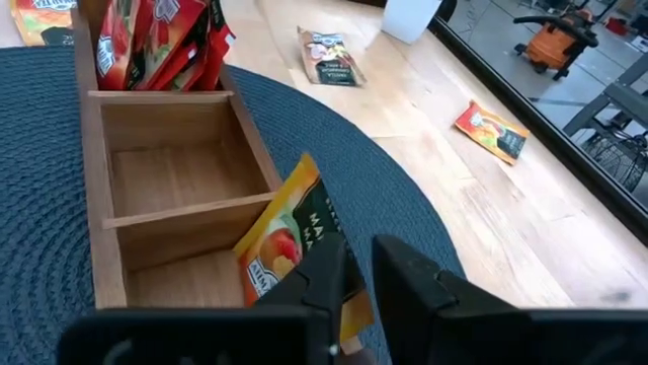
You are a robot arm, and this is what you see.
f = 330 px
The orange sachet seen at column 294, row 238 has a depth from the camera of 13.1 cm.
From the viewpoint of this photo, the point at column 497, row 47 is 349.5 cm away.
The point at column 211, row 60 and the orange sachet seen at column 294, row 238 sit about 11.0 cm from each other.
